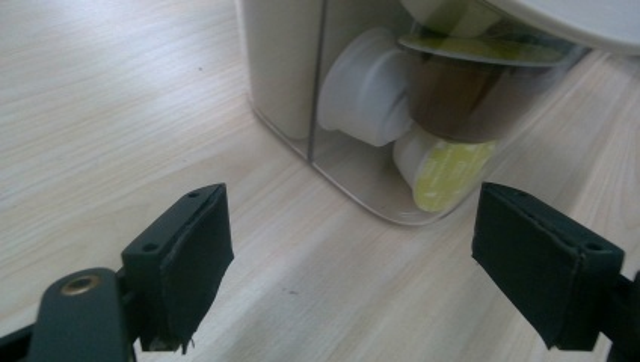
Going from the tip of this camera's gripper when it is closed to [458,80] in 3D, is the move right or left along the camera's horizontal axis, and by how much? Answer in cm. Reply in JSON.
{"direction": "right", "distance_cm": 3.5}

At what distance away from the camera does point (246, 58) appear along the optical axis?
0.562 ft

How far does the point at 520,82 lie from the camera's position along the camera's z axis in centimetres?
9.8

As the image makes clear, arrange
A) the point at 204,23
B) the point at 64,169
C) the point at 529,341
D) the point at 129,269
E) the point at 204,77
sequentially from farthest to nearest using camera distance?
the point at 204,23 > the point at 204,77 > the point at 64,169 > the point at 529,341 > the point at 129,269

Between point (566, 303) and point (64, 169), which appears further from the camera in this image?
point (64, 169)

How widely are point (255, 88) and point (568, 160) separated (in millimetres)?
205

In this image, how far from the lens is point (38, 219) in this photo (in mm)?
147

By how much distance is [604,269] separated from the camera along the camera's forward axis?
0.198ft

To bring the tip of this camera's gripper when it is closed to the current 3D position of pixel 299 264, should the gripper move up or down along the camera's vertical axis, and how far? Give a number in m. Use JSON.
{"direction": "down", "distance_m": 0.031}

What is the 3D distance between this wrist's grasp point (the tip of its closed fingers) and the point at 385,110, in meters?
0.045

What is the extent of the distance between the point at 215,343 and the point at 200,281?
66 mm

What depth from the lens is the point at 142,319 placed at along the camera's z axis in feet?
0.206

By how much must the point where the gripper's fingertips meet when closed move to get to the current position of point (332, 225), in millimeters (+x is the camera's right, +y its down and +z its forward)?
(-3, 15, 51)

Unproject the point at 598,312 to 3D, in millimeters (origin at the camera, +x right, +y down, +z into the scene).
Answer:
(54, 25, 63)

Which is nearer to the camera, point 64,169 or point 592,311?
point 592,311

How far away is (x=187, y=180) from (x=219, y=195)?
0.091 m

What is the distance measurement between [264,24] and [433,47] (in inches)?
2.90

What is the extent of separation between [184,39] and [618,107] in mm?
336

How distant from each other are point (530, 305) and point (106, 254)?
157 millimetres

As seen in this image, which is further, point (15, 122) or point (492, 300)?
point (15, 122)

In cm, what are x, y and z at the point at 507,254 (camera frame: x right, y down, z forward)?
(4.7, 1.8, 8.1)

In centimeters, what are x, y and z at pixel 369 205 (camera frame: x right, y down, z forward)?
(2.5, 1.3, 16.9)

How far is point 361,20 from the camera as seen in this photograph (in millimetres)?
122

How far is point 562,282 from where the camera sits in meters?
0.065

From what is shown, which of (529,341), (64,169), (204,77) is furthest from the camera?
(204,77)

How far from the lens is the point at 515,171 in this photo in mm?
202

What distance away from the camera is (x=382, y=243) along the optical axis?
0.531 feet
